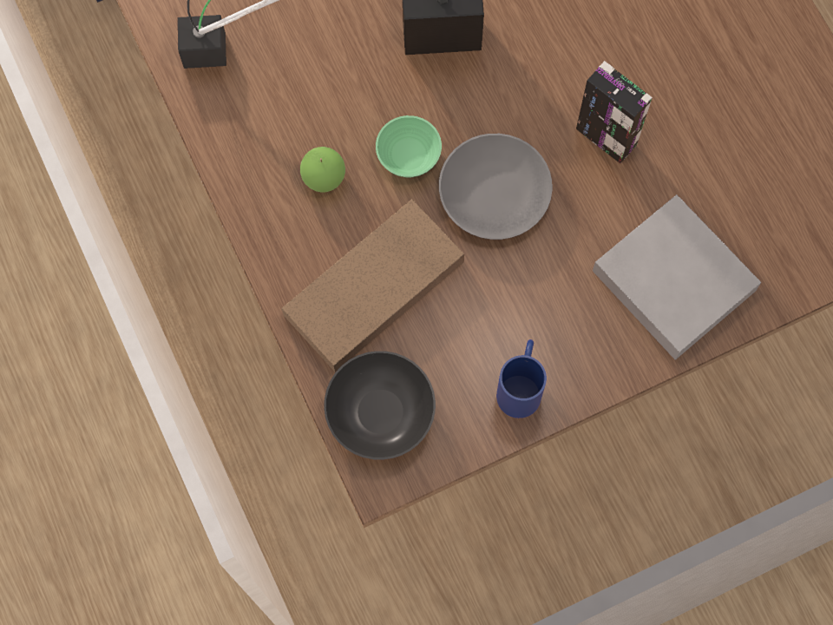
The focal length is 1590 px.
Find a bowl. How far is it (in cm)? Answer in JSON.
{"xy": [495, 186], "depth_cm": 242.3}
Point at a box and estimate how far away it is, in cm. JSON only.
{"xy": [676, 276], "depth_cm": 233.8}
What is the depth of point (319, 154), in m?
2.38
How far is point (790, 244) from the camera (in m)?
2.40
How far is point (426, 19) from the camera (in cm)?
238.0
